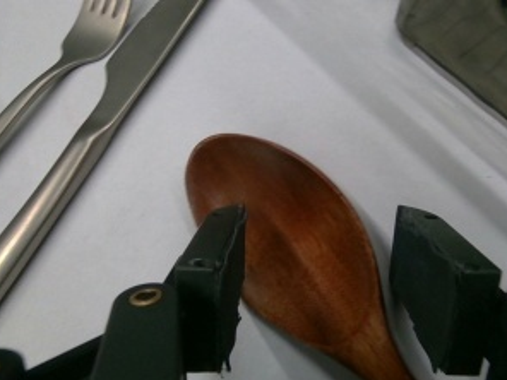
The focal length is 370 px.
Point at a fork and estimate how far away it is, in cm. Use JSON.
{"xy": [96, 29], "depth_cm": 15.3}
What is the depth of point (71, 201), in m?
0.126
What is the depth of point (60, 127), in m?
0.138
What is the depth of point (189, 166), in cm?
10.3
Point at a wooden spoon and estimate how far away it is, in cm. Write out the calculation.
Location: (297, 211)
Edges: (257, 311), (369, 244)
Apparent span = sqrt((369 - 257)^2 + (311 - 244)^2) = 131 px
Real span ≈ 3.1 cm
Distance = focal length * real span / apparent span = 370 * 3.1 / 131 = 8.8 cm
